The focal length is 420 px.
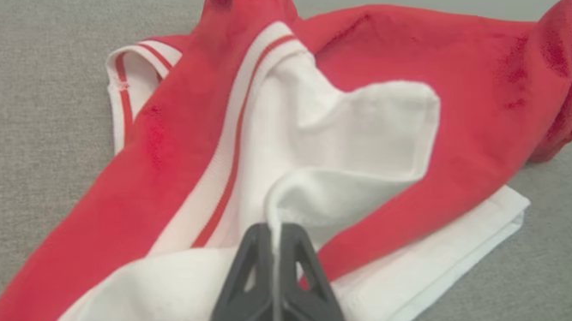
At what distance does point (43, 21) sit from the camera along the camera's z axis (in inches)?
9.38

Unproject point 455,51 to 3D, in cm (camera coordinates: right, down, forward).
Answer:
(9.4, -6.0, 24.0)

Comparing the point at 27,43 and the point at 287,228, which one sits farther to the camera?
the point at 27,43

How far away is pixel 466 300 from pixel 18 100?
21.1 centimetres

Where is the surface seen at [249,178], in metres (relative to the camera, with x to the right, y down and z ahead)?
(-0.010, 0.005, 0.117)

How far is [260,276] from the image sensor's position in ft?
0.27

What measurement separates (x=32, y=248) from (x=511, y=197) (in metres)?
0.21

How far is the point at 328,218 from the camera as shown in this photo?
0.11 m

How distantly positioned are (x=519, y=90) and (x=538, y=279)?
0.10m

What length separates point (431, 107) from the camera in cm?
10.8

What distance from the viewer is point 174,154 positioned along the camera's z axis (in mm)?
154

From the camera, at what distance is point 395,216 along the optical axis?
0.17m

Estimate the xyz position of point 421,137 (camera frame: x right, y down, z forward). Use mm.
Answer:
(34, -6, 107)

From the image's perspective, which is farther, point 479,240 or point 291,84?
point 479,240

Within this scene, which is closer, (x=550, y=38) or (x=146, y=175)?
(x=146, y=175)

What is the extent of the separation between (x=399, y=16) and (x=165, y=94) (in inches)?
5.42

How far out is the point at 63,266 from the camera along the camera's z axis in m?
0.12

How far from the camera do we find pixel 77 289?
0.12 m

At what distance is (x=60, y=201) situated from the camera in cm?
15.2

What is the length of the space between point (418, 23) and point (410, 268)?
0.14 meters

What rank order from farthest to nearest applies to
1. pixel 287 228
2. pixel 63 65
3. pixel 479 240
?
pixel 63 65 → pixel 479 240 → pixel 287 228

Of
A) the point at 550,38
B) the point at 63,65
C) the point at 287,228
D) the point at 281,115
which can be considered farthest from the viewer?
the point at 550,38
